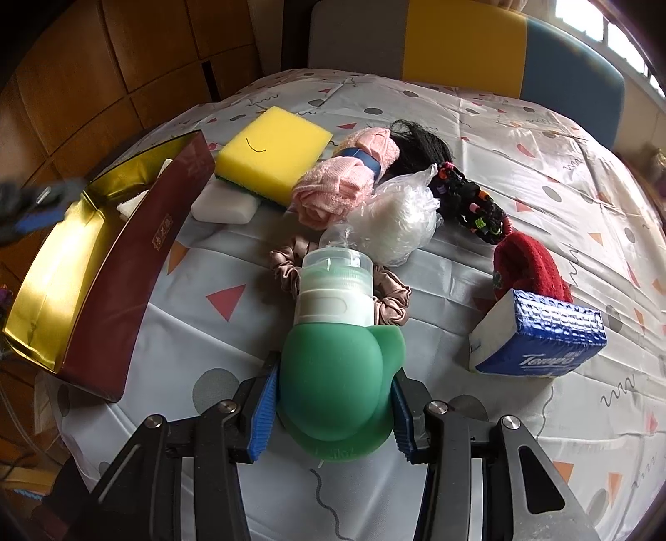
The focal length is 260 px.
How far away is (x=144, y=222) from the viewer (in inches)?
5.88

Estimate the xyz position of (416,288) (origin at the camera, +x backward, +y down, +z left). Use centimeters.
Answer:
(-15.5, -0.1, -5.3)

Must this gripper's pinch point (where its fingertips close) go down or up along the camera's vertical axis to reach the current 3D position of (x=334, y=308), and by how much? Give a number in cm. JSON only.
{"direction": "up", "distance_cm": 2.9}

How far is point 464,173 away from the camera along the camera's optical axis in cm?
22.2

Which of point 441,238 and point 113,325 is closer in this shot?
point 113,325

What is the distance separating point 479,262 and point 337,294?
12.2 cm

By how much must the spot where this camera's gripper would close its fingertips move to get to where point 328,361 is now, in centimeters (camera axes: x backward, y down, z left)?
(3.6, -1.0, 0.2)

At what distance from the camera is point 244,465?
10.4cm

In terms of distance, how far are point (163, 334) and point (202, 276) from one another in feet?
0.166

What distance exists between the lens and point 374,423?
0.288 ft

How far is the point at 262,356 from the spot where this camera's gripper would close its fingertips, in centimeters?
4.0

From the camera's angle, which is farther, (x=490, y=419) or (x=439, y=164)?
(x=439, y=164)

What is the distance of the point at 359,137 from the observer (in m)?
0.189

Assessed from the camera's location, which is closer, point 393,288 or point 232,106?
point 393,288

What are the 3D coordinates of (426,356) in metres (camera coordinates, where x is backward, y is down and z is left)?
(-0.132, 0.036, -0.052)

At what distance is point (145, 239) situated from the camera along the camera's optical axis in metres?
0.153

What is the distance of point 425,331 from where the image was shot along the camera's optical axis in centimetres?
14.0

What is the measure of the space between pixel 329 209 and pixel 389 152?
9.3cm

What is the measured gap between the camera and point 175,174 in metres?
0.181

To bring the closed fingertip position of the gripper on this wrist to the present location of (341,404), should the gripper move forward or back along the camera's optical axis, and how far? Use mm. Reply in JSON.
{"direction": "back", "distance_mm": 42}

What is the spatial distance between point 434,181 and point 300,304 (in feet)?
0.480

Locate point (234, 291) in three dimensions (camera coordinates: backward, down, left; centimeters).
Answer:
(-15.8, 0.1, 6.3)

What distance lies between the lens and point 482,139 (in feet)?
0.964

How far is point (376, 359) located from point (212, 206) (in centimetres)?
17.4

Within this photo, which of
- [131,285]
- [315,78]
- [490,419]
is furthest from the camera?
[315,78]

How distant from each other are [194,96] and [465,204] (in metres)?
1.251

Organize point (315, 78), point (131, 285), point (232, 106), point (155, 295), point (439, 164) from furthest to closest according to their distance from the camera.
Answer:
point (315, 78), point (232, 106), point (439, 164), point (155, 295), point (131, 285)
